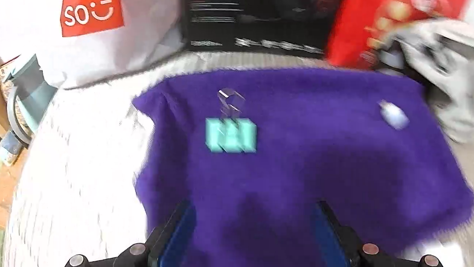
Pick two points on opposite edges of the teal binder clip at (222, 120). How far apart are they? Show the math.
Real span ≈ 4.2 cm
Opposite edges: (205, 120), (251, 120)
Span in pixels = 251 − 205 = 46 px
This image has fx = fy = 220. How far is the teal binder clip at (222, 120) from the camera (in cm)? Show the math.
Distance = focal length × real span / span in pixels = 220 × 4.2 / 46 = 20.1 cm
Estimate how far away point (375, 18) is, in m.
0.235
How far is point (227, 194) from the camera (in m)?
0.189
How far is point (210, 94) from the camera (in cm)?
22.8
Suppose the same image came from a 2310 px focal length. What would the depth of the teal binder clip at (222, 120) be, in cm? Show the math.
Distance = focal length × real span / span in pixels = 2310 × 4.2 / 46 = 210.9 cm
